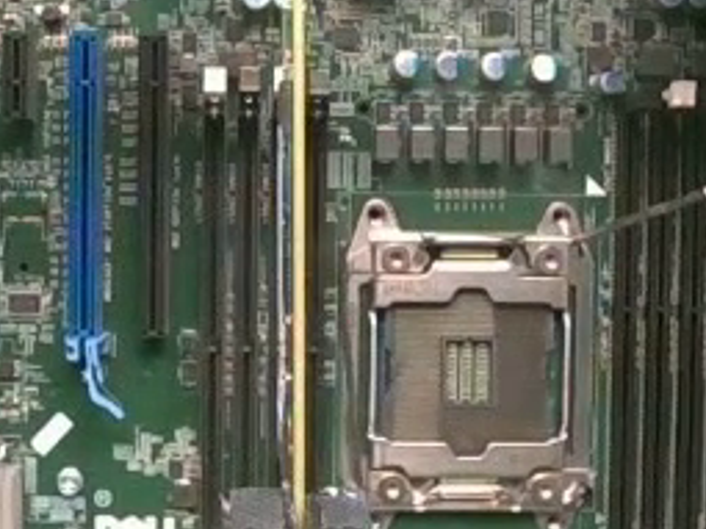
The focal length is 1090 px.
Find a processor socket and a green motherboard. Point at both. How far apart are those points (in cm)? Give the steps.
Processor socket: at (466, 325), depth ≈ 33.0 cm
Green motherboard: at (546, 54), depth ≈ 33.1 cm
Gap in the image plane ≈ 8.6 cm
Depth gap = 33.1 - 33.0 = 0.1 cm
Total distance = √(gap in the image plane² + depth gap²) = √(8.6² + 0.1²) = 8.6 cm
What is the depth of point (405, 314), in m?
0.330
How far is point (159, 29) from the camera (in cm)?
33.2
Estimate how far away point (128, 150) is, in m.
0.332
